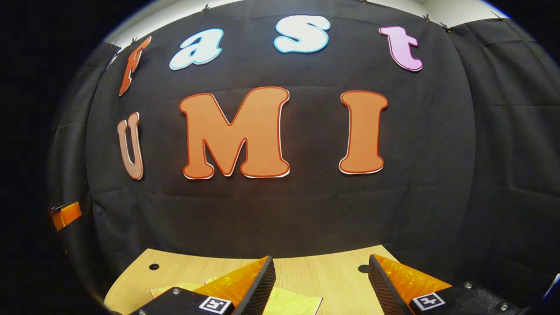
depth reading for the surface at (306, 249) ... 61.8 cm
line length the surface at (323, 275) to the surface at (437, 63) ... 105.9 cm
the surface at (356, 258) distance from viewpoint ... 57.8 cm
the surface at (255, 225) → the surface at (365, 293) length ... 44.2 cm
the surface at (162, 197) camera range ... 58.0 cm
